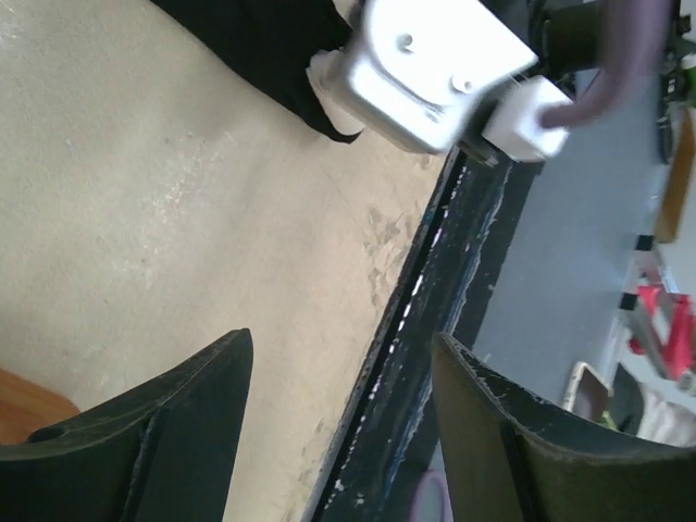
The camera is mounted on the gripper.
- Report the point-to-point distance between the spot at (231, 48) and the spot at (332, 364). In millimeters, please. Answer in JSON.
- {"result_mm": 215}
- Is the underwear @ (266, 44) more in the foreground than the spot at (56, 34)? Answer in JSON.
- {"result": false}
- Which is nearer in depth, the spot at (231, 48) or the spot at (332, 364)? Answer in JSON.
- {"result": "spot at (231, 48)"}
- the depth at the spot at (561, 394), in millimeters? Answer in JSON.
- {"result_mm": 635}
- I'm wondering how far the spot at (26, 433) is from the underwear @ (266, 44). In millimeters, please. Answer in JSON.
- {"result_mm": 226}
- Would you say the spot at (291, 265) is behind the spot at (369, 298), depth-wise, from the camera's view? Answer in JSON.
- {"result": false}
